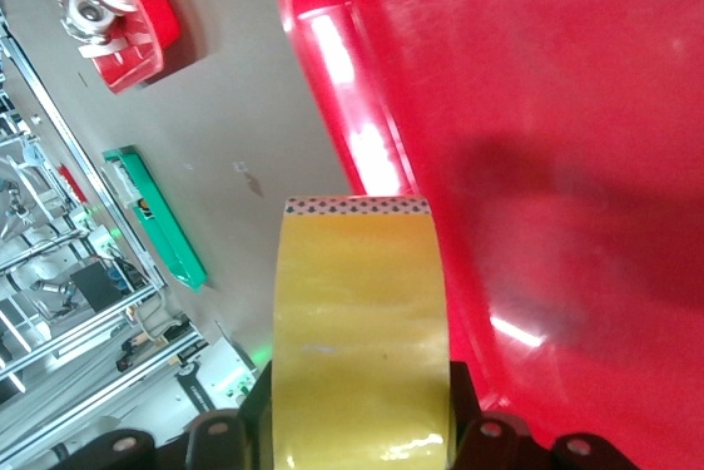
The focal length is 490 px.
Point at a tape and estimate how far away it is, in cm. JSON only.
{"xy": [360, 323], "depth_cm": 13.4}
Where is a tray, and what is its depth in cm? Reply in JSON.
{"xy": [601, 158], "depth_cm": 18.6}
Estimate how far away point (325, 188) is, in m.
0.383
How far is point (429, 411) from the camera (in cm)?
13.1
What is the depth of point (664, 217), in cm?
17.9
